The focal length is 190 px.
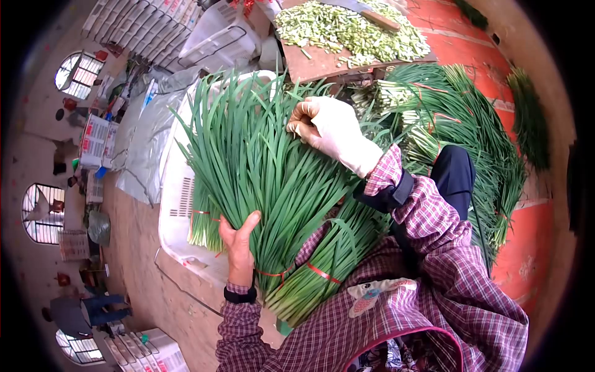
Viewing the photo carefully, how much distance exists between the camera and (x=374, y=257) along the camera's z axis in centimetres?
38.6

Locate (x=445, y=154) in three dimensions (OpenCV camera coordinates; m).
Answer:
(0.414, -0.090, 0.385)

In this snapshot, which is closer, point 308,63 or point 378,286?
point 378,286

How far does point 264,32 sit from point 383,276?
143.3 cm

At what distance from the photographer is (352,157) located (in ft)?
0.790

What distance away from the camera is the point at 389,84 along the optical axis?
0.454 meters

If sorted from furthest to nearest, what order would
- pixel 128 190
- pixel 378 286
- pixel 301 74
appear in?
pixel 128 190 → pixel 301 74 → pixel 378 286

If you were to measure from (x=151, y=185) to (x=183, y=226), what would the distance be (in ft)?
0.771

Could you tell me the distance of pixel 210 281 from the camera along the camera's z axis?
1.628 ft

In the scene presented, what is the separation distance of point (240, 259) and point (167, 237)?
21.23 inches

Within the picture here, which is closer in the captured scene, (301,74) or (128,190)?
(301,74)

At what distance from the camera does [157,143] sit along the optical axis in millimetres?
691

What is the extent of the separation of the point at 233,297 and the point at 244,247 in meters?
0.106

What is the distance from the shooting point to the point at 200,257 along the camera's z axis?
2.083ft

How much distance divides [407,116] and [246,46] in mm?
912

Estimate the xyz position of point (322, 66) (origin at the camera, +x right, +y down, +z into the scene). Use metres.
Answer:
(0.075, -0.305, 0.402)

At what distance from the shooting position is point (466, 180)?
32.1 centimetres

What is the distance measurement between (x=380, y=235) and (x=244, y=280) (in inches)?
12.46

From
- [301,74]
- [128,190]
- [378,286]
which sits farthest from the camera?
[128,190]

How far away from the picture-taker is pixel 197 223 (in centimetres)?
72.1

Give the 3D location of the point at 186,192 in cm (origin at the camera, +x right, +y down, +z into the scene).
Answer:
(-47.2, 1.9, 75.5)

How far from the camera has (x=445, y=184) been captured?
0.353 metres
